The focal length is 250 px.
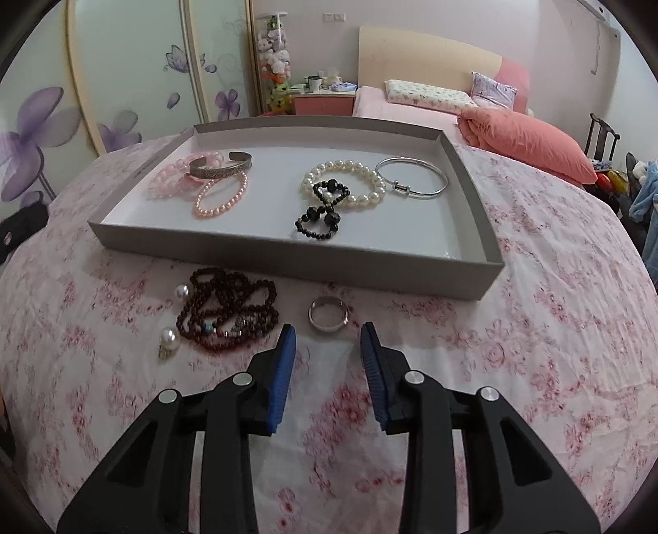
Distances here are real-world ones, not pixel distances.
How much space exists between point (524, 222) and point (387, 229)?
14.7 cm

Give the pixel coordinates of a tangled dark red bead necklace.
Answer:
(230, 314)

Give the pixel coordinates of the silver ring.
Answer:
[329, 314]

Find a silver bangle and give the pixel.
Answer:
(411,177)

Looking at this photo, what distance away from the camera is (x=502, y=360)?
4.42 inches

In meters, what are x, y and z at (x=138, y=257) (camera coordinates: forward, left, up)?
(0.167, 0.157, 0.007)

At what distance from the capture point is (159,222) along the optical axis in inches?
7.56

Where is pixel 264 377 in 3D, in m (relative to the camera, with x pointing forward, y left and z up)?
(0.081, 0.023, -0.039)

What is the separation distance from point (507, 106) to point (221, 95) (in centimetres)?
216.4

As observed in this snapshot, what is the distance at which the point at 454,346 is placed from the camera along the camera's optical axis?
0.121m

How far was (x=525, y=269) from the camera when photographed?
15.3 cm

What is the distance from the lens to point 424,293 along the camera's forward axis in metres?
0.139

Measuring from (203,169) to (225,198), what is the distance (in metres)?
0.039

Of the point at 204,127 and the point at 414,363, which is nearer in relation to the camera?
the point at 414,363

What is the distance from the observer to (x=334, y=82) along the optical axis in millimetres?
1593

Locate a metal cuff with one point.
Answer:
(219,164)

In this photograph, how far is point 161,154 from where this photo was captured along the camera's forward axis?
0.773 ft

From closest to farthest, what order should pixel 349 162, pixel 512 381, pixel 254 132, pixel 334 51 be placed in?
1. pixel 512 381
2. pixel 349 162
3. pixel 254 132
4. pixel 334 51

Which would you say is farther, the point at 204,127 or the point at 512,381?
the point at 204,127

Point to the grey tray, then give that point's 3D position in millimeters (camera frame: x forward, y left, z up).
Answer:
[287, 256], at (132, 22, 5)

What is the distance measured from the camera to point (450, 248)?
16.5 centimetres

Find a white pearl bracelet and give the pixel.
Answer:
(349,181)

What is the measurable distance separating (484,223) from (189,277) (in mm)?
196
